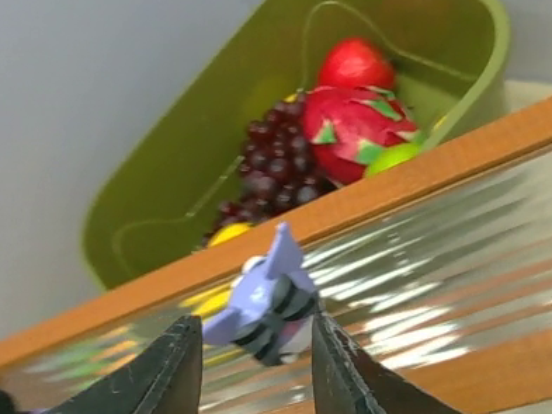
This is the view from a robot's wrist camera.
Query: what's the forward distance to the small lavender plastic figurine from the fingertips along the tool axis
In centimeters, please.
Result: around 2.3 cm
